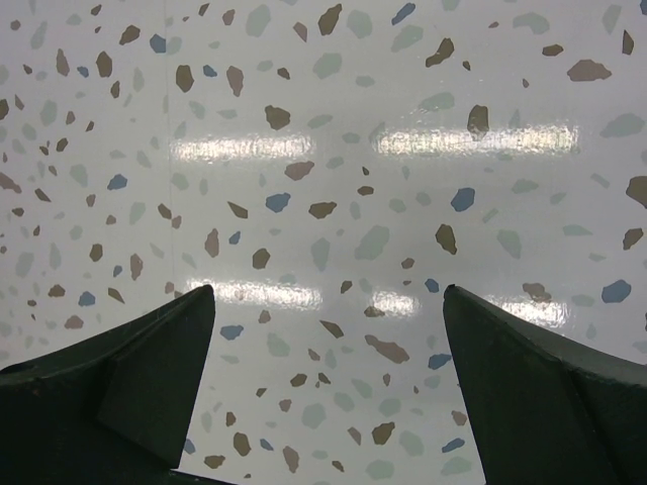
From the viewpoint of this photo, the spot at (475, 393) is 11.8 centimeters away.
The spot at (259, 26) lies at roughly 26.2 centimeters from the camera.
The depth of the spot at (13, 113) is 32.5 centimeters.
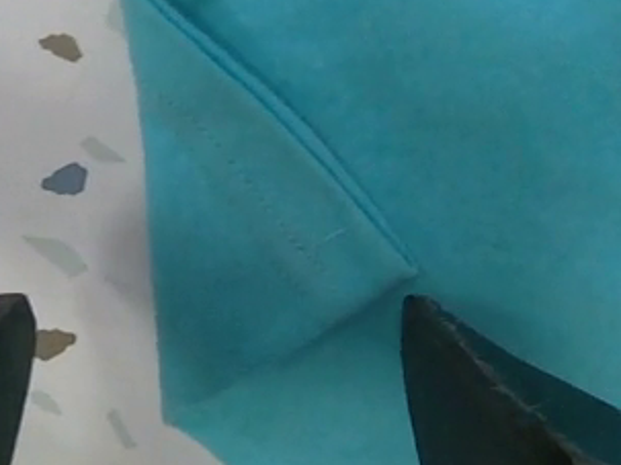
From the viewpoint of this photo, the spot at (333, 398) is 16.7 centimeters away.
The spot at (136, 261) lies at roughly 16.5 centimeters from the camera.
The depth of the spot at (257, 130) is 14.6 centimeters.
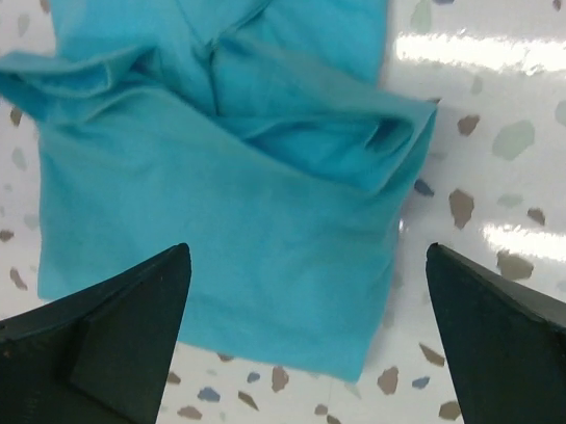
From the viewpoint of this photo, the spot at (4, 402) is 6.4 centimeters away.
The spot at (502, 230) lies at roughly 19.8 centimeters from the camera.
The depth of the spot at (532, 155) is 18.4 centimeters.
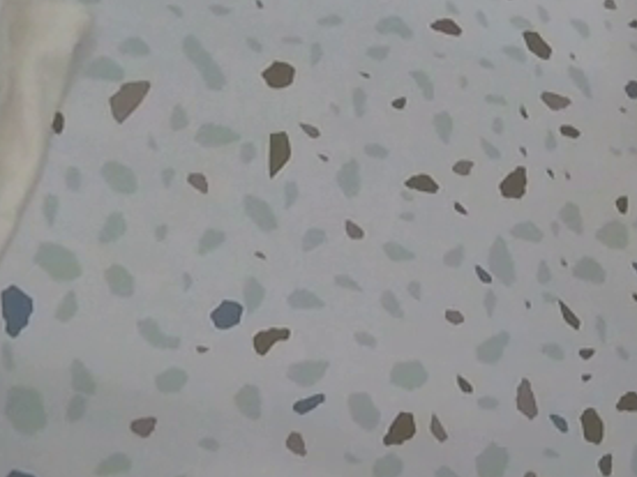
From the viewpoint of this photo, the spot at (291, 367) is 40.1 centimeters away.
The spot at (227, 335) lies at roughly 39.6 centimeters from the camera.
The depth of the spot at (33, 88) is 39.6 centimeters.
